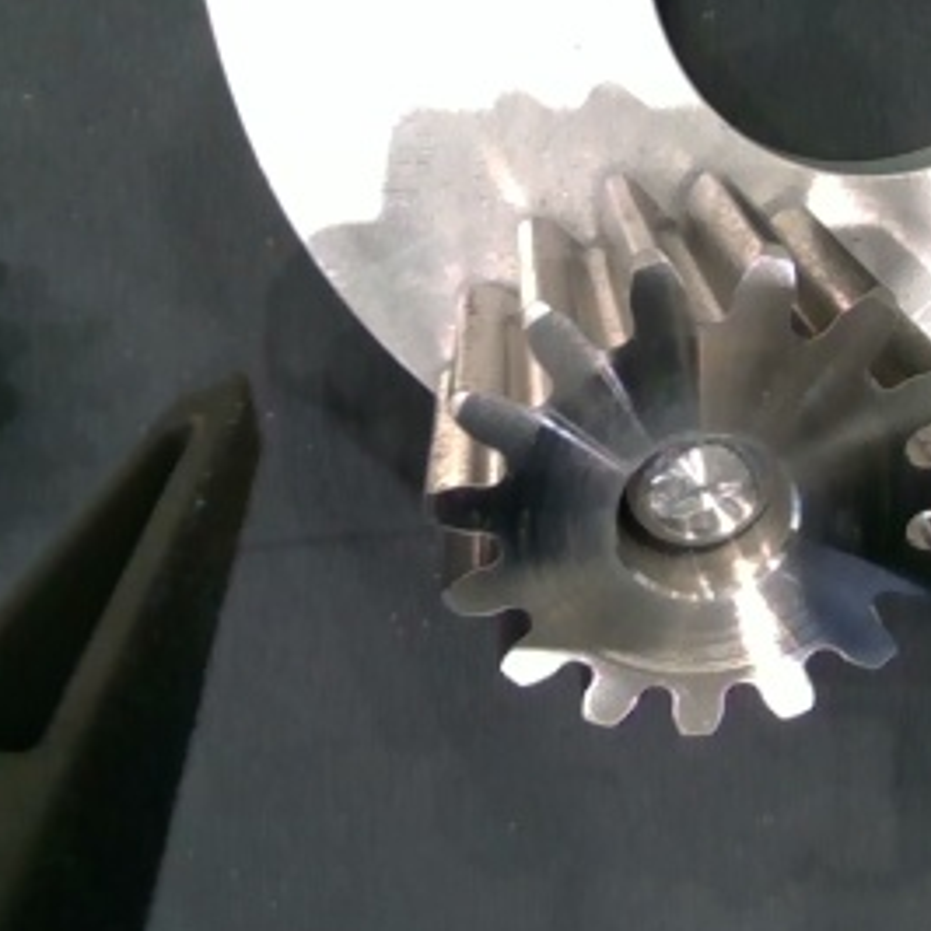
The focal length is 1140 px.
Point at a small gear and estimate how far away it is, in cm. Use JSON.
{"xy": [694, 460], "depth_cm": 10.4}
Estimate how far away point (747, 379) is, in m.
0.100
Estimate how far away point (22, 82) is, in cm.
11.9
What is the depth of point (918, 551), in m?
0.107
